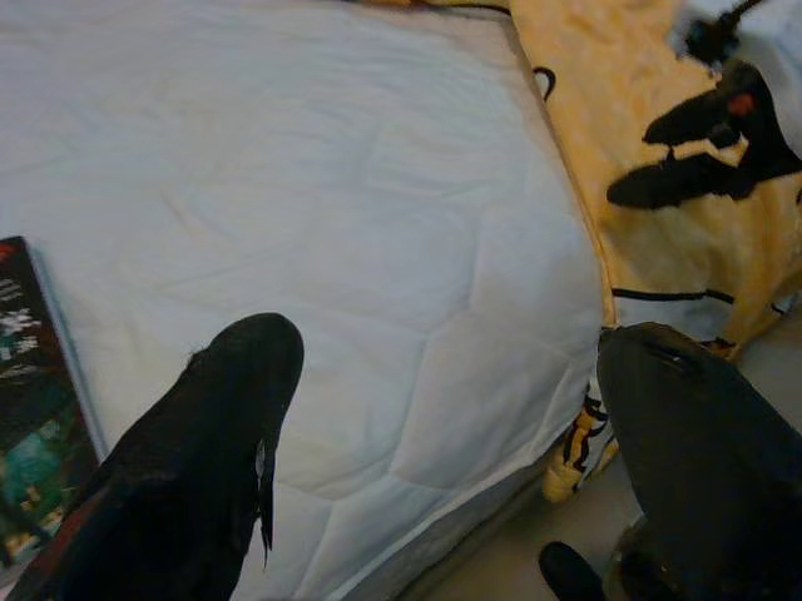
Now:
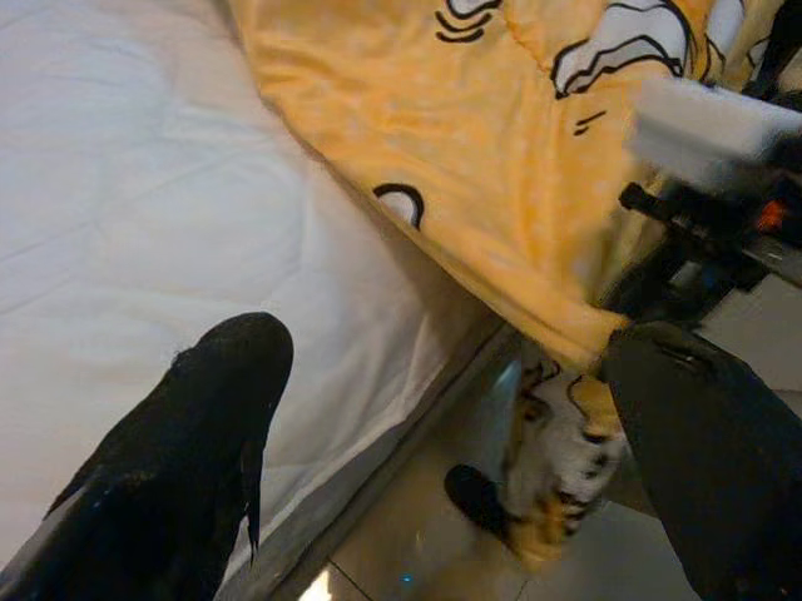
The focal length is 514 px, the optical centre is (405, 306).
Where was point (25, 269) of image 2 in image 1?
[250, 278]
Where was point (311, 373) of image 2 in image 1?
[464, 404]
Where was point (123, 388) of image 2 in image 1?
[312, 386]
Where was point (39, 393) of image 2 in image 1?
hidden
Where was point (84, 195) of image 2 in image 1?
[299, 225]
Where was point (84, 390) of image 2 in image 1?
hidden
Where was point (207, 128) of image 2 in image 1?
[399, 180]
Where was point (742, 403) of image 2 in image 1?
on the gripper
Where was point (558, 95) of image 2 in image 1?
hidden
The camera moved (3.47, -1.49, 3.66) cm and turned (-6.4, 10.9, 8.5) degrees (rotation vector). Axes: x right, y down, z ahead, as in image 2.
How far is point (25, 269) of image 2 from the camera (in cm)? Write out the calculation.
Same point in image 1: (250, 278)
Lens distortion: small
Corrected for the turn = (250, 278) rotated by (6.4, -10.9, -8.5) degrees = (126, 248)
Shift in x = 126 - 25 = 101 px
Pixels from centre = 126 - 405 = -279 px
Depth = (focal length * move right - pixels from centre * move ahead) / shift = (514 * 3.47 - (-279) * 3.66) / 101 = (1783.58 - (-1021.14)) / 101 = 2804.72 / 101 = 27.8 cm
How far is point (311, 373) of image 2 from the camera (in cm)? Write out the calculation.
Same point in image 1: (464, 404)
Lens distortion: small
Corrected for the turn = (464, 404) rotated by (6.4, -10.9, -8.5) degrees = (375, 343)
Shift in x = 375 - 311 = 64 px
Pixels from centre = 375 - 405 = -30 px
Depth = (focal length * move right - pixels from centre * move ahead) / shift = (514 * 3.47 - (-30) * 3.66) / 64 = (1783.58 - (-109.8)) / 64 = 1893.38 / 64 = 29.6 cm
